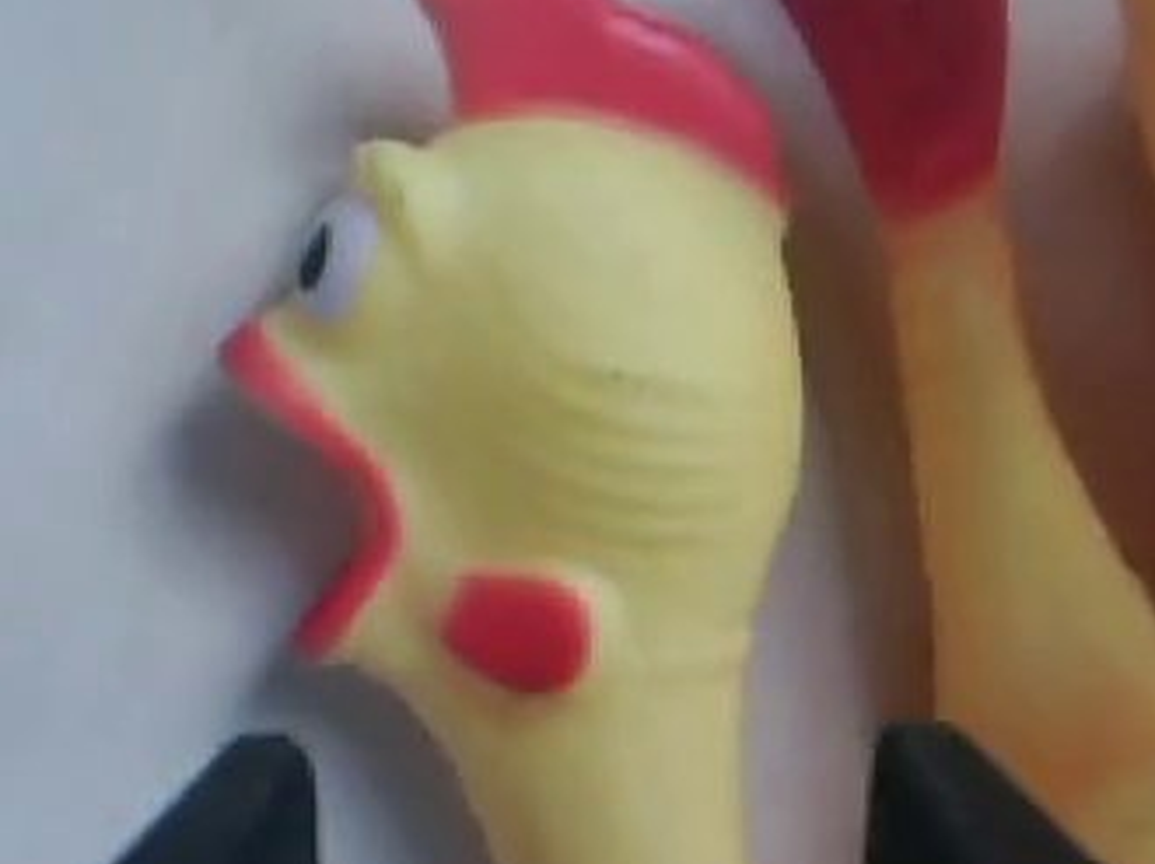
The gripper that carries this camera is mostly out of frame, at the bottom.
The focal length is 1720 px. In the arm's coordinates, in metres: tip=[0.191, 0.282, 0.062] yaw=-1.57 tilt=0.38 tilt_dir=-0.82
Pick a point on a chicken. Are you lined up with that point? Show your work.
Chicken: at (537, 330)
Going straight down, the gripper lands at: (438, 672)
Offset right in the picture ≈ 0.008 m
Offset up in the picture ≈ 0.034 m
Picture right, in the arm's axes = (cos(yaw), sin(yaw)) = (cos(-1.57), sin(-1.57)) = (0.001, -1.000)
Picture up, in the arm's axes = (-sin(yaw), cos(yaw)) = (1.000, 0.001)
Move = offset right · picture right + offset up · picture up = 0.008 · (0.001, -1.000) + 0.034 · (1.000, 0.001) = (0.034, -0.008) m
New position = tip + move = (0.191, 0.282) + (0.034, -0.008) = (0.225, 0.274) m
Length of the move = √(0.034² + (-0.008)²) = 0.035 m
Lined up (within 0.02 m)? 0.035 ≥ 0.02, so no
